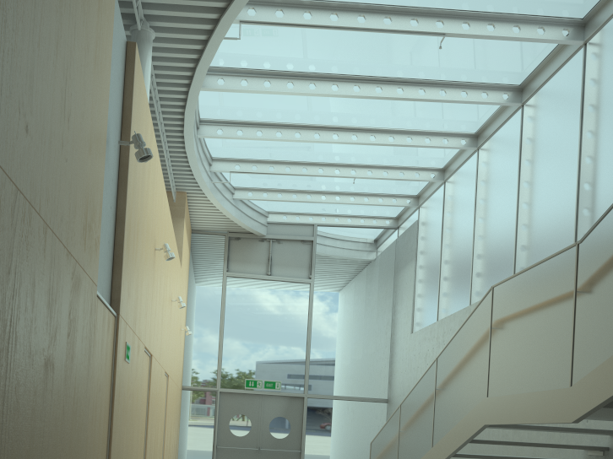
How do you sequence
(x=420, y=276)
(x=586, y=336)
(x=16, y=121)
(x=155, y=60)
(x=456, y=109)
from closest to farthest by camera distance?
(x=16, y=121), (x=586, y=336), (x=155, y=60), (x=456, y=109), (x=420, y=276)

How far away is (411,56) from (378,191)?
565 centimetres

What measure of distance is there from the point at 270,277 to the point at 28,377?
13.8m

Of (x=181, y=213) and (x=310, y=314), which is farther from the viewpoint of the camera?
(x=310, y=314)

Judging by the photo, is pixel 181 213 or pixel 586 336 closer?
pixel 586 336

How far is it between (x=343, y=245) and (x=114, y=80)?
11887mm

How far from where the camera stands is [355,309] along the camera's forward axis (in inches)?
656

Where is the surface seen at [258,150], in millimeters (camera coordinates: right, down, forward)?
(-815, -1283, 13123)

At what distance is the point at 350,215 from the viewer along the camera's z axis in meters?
17.2

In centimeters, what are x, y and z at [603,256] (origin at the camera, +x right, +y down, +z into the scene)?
(191, 18, 470)

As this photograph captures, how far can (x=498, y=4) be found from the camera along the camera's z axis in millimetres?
8763

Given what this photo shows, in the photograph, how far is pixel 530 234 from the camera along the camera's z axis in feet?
32.0

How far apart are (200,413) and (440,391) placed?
30.0ft

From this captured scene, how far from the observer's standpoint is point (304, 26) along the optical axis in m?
8.69

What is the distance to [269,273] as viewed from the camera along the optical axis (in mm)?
16590

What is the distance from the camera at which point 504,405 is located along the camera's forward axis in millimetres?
5801

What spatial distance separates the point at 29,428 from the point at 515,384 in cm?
405

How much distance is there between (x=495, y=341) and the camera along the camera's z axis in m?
6.27

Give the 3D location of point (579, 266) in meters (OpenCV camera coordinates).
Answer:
(1.87, 0.25, 4.99)

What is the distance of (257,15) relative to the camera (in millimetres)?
8643

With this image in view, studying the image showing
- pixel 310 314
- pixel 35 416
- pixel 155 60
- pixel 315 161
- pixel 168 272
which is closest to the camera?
pixel 35 416

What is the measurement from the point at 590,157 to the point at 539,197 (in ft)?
4.18

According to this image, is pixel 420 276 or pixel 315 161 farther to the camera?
pixel 420 276
